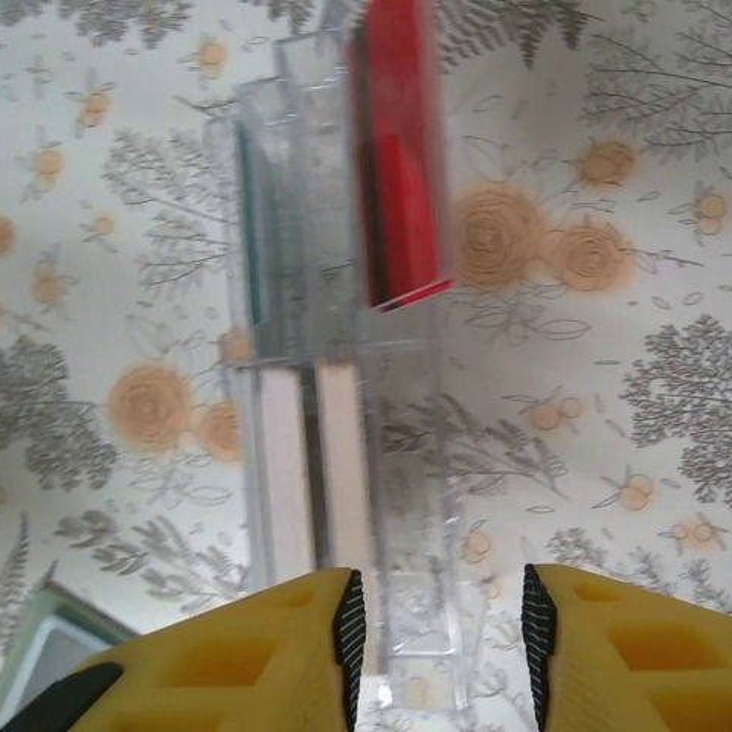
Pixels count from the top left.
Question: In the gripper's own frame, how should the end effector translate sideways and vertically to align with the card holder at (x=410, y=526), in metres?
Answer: left by 0.011m, then down by 0.099m

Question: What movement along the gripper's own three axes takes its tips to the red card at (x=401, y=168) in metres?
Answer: left by 0.010m, then up by 0.052m, then forward by 0.099m

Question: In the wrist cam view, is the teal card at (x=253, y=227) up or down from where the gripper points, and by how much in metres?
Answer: up by 0.015m

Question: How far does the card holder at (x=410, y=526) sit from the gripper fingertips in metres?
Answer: 0.166m

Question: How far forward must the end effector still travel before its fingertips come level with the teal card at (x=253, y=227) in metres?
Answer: 0.198m

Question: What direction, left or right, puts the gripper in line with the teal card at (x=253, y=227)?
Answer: left

